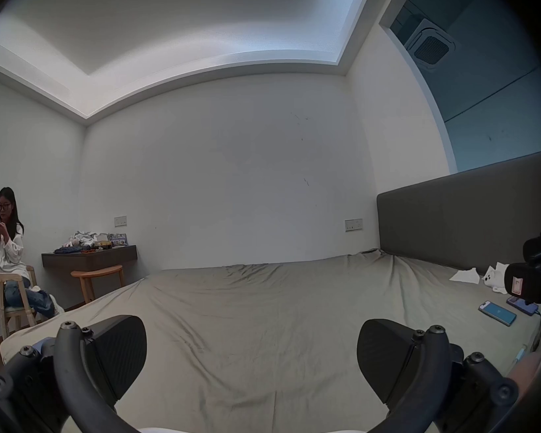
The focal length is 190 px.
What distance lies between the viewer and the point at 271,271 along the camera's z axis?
49.71 inches

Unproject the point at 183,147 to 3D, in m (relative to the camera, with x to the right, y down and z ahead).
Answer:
(-0.779, -0.636, 1.507)

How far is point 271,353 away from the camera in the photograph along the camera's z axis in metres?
0.400

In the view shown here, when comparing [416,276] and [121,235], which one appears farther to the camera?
[121,235]

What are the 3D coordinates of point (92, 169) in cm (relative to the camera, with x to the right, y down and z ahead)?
(-200.9, -58.4, 144.3)

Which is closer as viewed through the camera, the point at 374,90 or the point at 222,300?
the point at 222,300

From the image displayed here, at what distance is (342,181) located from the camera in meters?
1.557

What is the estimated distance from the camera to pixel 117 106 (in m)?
1.421

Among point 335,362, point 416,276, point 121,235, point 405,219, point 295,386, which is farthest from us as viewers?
point 121,235

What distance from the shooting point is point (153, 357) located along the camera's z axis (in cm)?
34.1

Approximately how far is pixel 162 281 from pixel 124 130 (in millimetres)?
1679

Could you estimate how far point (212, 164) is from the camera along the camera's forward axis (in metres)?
1.513

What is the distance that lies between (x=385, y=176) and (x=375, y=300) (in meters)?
1.184

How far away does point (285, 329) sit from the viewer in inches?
20.49

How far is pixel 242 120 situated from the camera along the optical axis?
5.065ft

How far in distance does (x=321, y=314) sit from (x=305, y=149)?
134.1cm

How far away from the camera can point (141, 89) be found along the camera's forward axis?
1.379m

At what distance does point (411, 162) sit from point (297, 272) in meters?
1.123

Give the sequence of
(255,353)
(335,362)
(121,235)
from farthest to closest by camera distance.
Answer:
(121,235)
(255,353)
(335,362)

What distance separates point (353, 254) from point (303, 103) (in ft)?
4.788

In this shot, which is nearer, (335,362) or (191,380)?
(191,380)

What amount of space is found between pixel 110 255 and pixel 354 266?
1.836m

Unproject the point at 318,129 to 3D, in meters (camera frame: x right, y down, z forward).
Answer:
(0.443, -0.791, 1.571)
